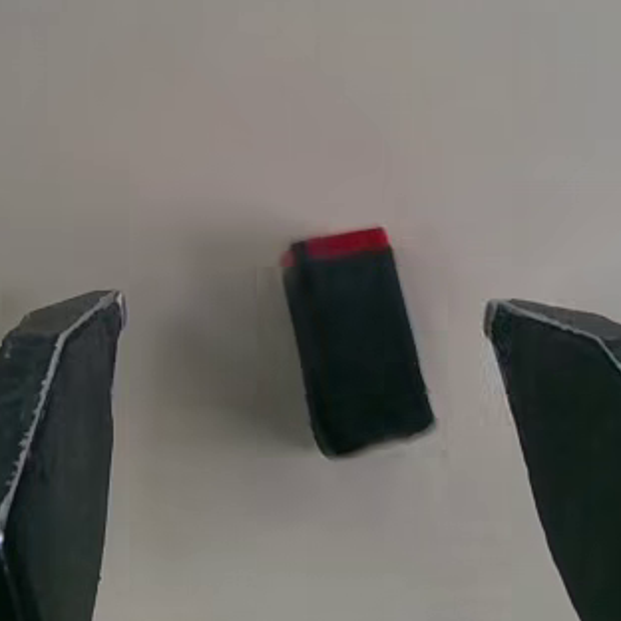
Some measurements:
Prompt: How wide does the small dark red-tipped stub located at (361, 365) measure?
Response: In reality, the small dark red-tipped stub located at (361, 365) is 1.6 cm wide.

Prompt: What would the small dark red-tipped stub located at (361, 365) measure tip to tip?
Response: The real-world length of the small dark red-tipped stub located at (361, 365) comes to approximately 3.1 cm.

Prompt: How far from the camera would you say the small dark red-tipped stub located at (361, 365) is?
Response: The small dark red-tipped stub located at (361, 365) has a depth from the camera of 11.1 cm.

